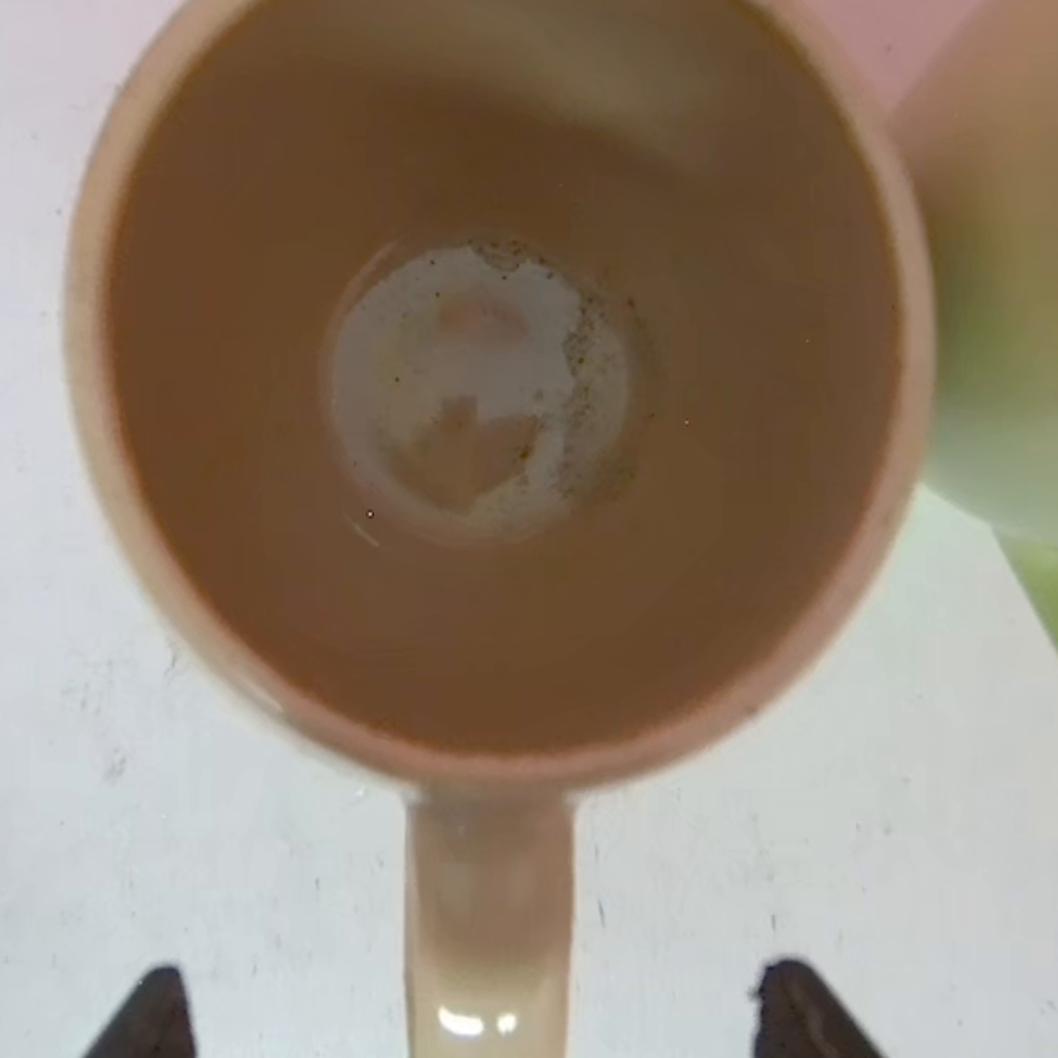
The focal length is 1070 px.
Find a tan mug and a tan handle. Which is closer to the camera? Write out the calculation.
Tan mug: at (495, 323), depth ≈ 18.7 cm
Tan handle: at (486, 999), depth ≈ 11.3 cm
Compare the depths: 11.3 < 18.7
Closer: tan handle
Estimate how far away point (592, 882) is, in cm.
18.8
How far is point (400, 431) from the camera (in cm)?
18.6
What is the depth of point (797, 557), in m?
0.114
